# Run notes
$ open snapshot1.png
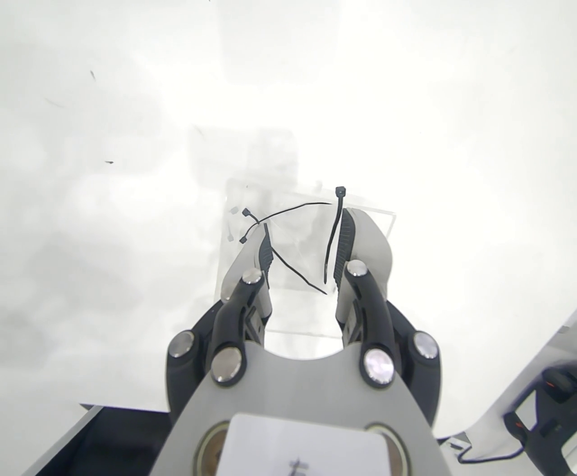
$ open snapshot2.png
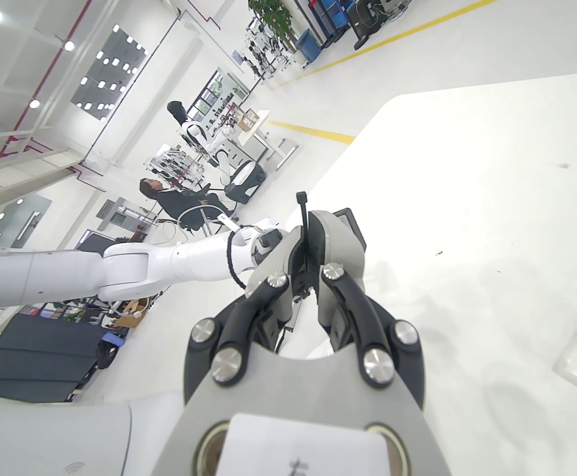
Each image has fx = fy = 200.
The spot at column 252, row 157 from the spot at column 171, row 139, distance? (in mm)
3331
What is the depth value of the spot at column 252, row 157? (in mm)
3622
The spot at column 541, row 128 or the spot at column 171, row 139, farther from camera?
spot at column 171, row 139
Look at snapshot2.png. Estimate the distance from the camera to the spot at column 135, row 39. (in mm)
4707
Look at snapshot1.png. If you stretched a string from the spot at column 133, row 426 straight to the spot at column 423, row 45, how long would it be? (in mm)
826
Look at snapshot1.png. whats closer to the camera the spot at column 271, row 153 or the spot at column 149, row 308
spot at column 271, row 153
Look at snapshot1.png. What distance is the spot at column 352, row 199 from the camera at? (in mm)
153
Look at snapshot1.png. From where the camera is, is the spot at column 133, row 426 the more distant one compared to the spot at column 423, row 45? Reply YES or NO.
YES
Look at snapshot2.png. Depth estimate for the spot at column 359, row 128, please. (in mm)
1997
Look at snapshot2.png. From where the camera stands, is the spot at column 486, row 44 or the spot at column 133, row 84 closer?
spot at column 486, row 44
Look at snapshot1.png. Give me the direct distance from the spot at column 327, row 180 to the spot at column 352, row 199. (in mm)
24
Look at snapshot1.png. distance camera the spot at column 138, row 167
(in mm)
131
